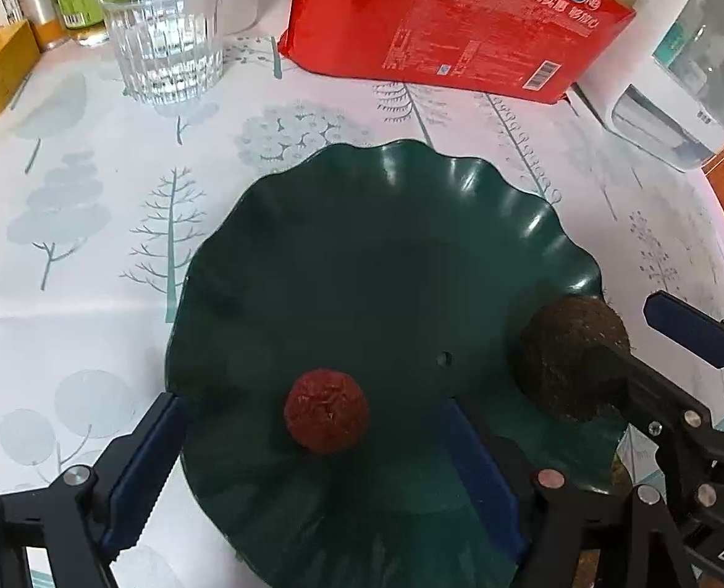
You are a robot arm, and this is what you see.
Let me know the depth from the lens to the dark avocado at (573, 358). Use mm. The dark avocado at (573, 358) sits about 145 mm away.
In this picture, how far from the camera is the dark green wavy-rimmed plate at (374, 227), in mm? Its depth is about 197 mm.
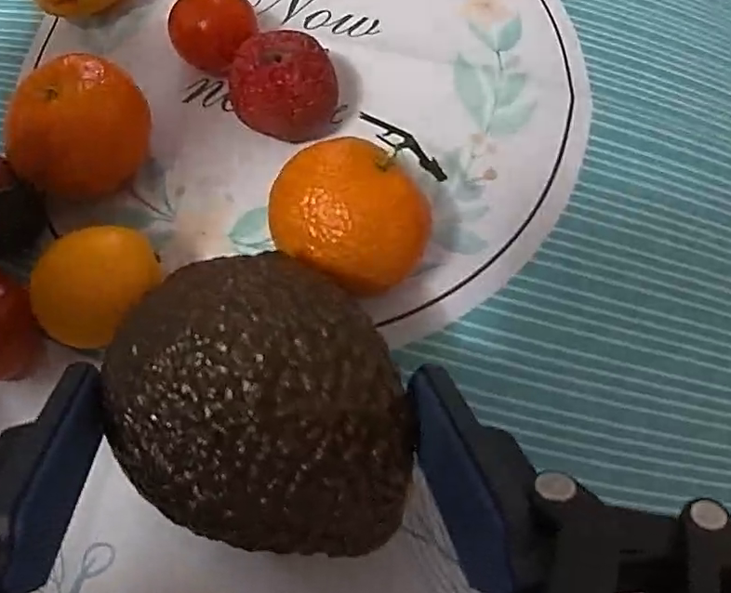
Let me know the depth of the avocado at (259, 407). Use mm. The avocado at (259, 407) sits about 95 mm away.
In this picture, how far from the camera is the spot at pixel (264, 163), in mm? Its depth is about 164 mm.
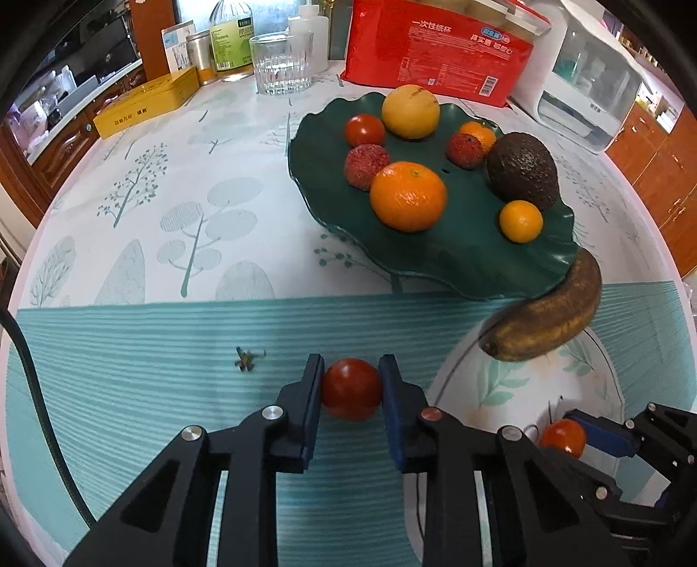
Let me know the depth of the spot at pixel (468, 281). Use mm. The spot at pixel (468, 281) sits about 135 mm away.
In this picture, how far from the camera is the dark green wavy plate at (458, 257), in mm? Its depth is about 154 mm.
